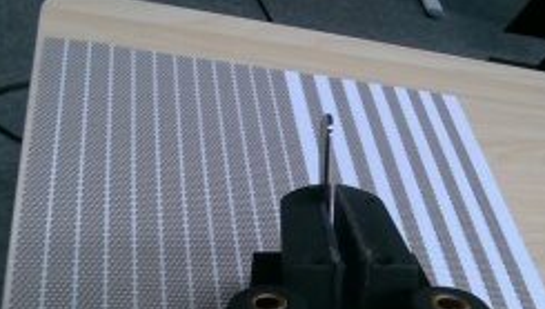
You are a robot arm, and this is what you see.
[request] Tell me how far into the scene point [459, 230] sits, measured from the camera. No need to be exact. Answer in a sentence.
[reply] The depth is 31 centimetres.
[request] please estimate depth for point [472, 96]
No need to be exact. Tell me briefly.
[reply] Estimated at 40 centimetres.
[request] Is the mat at pixel [147, 183] set back farther from the camera than point [165, 92]? (yes/no)
[reply] No.
[request] How far is point [225, 252] from me, looking through this camera? No need to be exact. Answer in a sentence.
[reply] It's roughly 25 centimetres from the lens.
